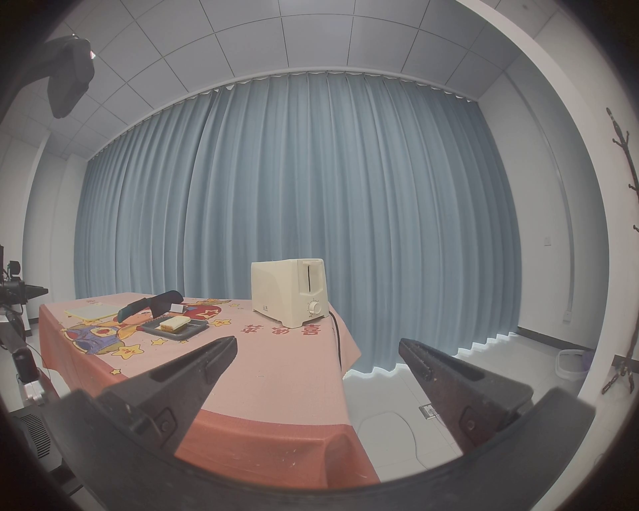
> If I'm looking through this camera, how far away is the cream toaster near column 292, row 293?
15.3 inches
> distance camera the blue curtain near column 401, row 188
48.2 inches
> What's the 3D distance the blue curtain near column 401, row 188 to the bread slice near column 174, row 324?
59.0 inches
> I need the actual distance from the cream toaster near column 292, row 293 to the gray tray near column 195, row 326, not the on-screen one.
10.3 inches
